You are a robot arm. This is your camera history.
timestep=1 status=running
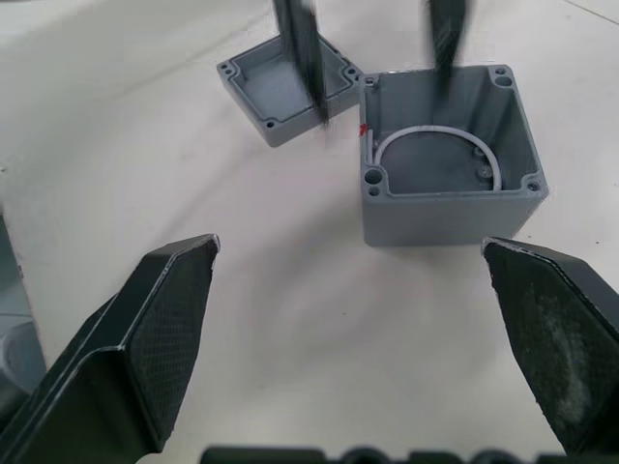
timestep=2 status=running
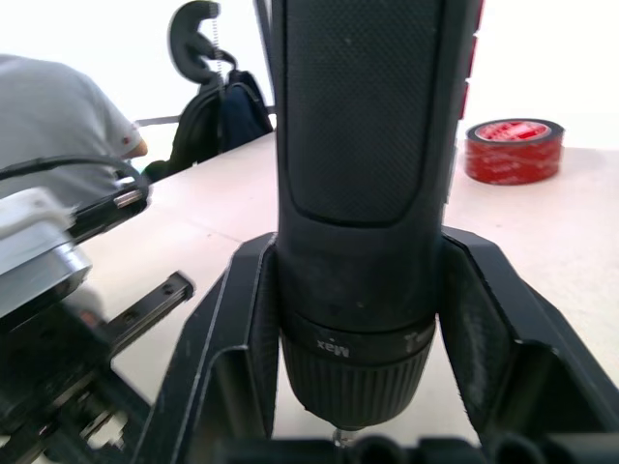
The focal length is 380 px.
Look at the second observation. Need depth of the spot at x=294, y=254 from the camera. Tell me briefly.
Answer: It's roughly 7.6 cm from the lens.
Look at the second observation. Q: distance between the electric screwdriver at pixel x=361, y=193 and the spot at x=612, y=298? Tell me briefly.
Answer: Somewhere around 28.2 cm.
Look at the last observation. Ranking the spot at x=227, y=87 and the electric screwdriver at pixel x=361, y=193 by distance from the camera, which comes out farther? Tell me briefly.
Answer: I think the spot at x=227, y=87.
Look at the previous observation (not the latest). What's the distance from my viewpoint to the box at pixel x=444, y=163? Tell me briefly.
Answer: Around 19.2 cm.
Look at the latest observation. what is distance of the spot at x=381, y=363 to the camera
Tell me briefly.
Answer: Approximately 8.0 cm.
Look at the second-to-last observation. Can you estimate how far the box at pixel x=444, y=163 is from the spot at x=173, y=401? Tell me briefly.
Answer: That's roughly 16.7 cm.
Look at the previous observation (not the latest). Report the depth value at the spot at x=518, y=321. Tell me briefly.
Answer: 8.4 cm.
